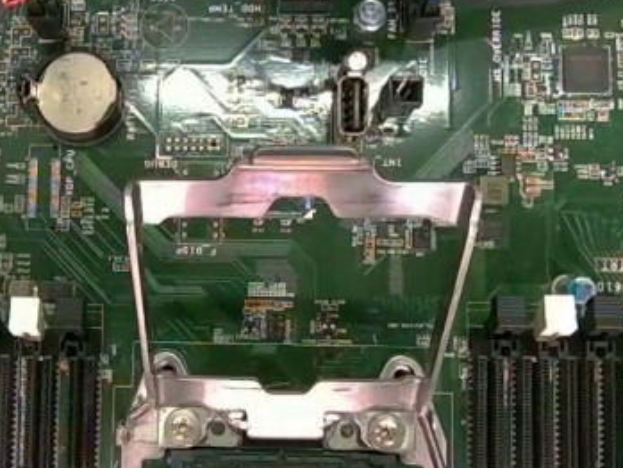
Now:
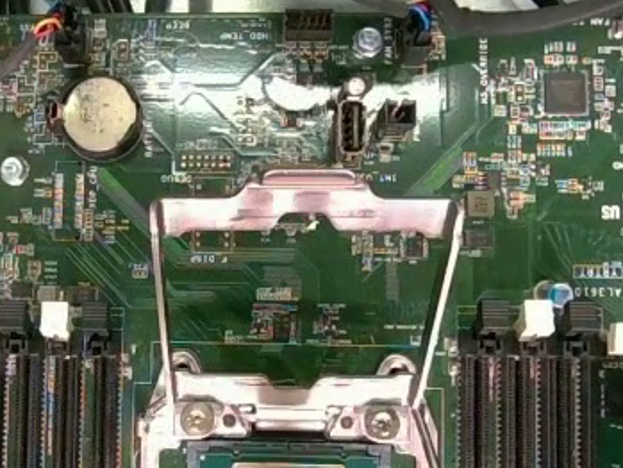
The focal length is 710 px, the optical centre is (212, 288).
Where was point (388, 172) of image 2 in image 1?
[392, 156]
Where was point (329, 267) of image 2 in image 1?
[327, 260]
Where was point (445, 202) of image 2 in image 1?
[459, 185]
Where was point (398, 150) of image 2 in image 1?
[403, 133]
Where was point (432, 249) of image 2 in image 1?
[441, 240]
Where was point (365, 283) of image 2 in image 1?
[366, 277]
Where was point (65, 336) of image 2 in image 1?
[36, 335]
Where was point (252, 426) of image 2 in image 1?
[243, 434]
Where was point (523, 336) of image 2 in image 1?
[543, 335]
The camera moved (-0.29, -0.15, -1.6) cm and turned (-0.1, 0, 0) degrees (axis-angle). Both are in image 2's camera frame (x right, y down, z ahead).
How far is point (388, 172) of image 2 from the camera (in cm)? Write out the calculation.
Same point in image 1: (392, 156)
Lens distortion: small
With the camera's turn undone = (392, 156) rotated by (0.1, 0, 0) degrees = (392, 155)
Disparity in y = 155 - 172 = -17 px
Pixels from centre = 155 - 288 = -133 px
Depth = (focal length * move down - pixels from centre * move ahead) / disparity = (710 * (-0.15) - (-133) * (-1.6)) / (-17) = (-106.5 - 212.8) / (-17) = -319.3 / (-17) = 18.8 cm
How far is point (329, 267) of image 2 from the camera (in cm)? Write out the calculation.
Same point in image 1: (327, 260)
Lens distortion: small
With the camera's turn undone = (327, 260) rotated by (0.1, 0, 0) degrees = (327, 259)
Disparity in y = 259 - 267 = -8 px, too small to triangulate
Depth by eye ~ 18.5 cm
